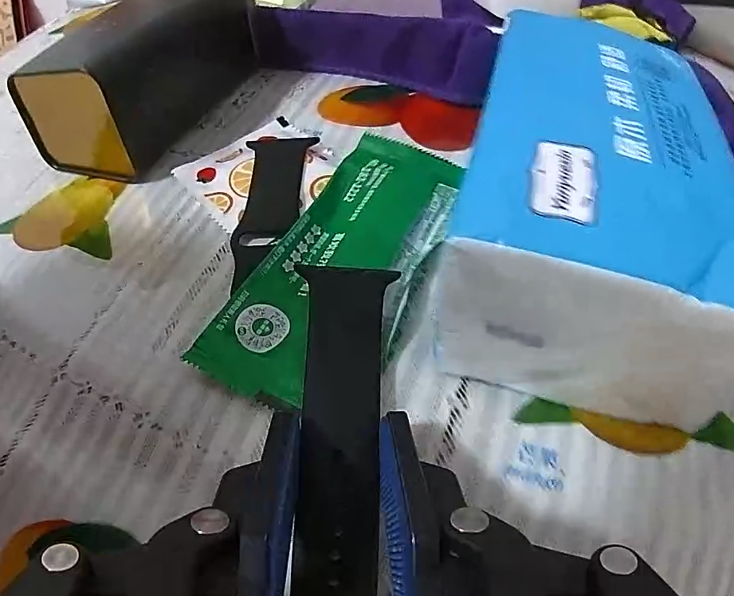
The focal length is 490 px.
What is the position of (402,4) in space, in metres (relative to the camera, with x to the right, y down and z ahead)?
(0.026, -0.200, 0.292)

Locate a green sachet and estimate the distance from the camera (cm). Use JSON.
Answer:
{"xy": [329, 256], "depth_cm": 16.4}

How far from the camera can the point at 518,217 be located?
102mm

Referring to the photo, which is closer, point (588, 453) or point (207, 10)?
point (588, 453)

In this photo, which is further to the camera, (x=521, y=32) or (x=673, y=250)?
(x=521, y=32)

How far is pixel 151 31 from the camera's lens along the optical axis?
0.181m

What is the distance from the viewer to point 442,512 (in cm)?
8.6

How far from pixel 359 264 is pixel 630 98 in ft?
0.346

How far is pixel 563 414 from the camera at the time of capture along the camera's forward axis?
0.131 meters

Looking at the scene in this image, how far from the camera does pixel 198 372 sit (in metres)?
0.144

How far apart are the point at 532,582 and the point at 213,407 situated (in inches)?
4.02

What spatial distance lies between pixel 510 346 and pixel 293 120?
0.165m

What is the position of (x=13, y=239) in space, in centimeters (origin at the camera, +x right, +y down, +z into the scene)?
(-16.7, -2.9, 18.8)

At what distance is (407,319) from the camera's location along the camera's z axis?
15.4cm

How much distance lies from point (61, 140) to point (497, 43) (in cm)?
22.0

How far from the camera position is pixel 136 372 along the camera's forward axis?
144 mm

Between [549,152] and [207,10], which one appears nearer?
[549,152]

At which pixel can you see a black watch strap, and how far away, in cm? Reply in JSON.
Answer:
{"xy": [342, 399], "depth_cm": 12.8}

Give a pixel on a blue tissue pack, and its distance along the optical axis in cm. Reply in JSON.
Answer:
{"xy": [609, 206], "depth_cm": 10.1}

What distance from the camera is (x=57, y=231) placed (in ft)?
0.620
